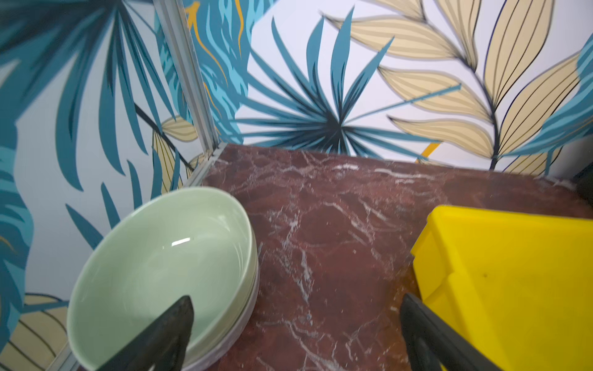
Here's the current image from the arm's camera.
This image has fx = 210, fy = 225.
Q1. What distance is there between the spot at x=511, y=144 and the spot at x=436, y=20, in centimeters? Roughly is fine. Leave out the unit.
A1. 30

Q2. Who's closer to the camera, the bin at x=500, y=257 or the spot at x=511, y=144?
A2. bin at x=500, y=257

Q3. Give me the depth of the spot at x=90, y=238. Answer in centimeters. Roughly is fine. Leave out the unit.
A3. 28

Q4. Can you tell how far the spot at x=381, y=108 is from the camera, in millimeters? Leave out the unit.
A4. 428

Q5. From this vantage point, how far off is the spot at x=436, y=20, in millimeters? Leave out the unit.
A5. 331

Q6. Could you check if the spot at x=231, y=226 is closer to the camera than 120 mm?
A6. no

